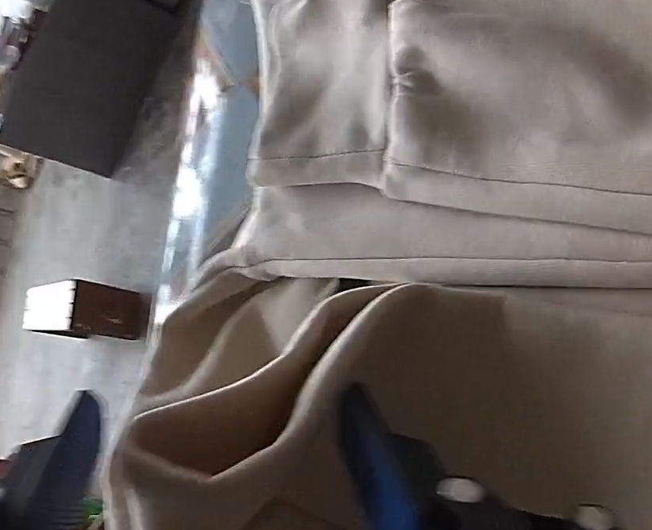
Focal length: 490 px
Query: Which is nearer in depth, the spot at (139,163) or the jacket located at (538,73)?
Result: The closer one is the jacket located at (538,73).
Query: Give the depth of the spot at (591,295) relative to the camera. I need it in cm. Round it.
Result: Its depth is about 13 centimetres.
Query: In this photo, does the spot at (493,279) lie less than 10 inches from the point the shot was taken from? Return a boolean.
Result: True
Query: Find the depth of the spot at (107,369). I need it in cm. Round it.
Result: It's about 119 centimetres away.
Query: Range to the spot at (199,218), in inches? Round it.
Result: Its depth is about 10 inches.
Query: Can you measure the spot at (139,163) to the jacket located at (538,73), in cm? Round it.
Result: Somewhere around 130 centimetres.
